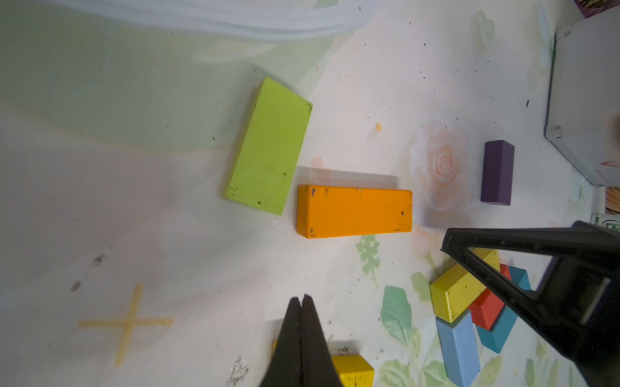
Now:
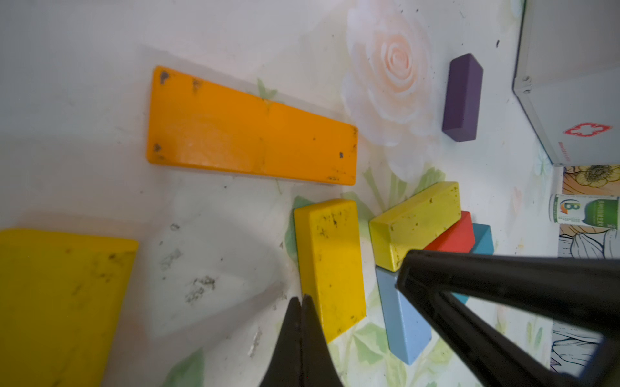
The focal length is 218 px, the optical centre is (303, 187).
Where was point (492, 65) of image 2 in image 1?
[524, 125]
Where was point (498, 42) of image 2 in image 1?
[528, 102]
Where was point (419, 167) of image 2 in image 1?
hidden
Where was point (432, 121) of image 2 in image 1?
[472, 197]
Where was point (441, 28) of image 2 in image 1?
[477, 120]
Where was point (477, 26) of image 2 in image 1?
[507, 100]
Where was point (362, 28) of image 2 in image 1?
[420, 154]
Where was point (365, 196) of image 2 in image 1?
[426, 271]
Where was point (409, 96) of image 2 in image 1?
[454, 186]
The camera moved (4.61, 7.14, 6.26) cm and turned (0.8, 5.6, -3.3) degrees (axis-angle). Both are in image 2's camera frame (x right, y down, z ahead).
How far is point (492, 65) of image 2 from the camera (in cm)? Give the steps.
Match in image 1: (524, 125)
Lens distortion: small, but non-square pixels can throw off triangulation
Estimated depth ~ 24.0 cm
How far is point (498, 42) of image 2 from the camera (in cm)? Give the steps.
Match in image 1: (528, 102)
Lens distortion: small, but non-square pixels can throw off triangulation
Estimated depth ~ 24.6 cm
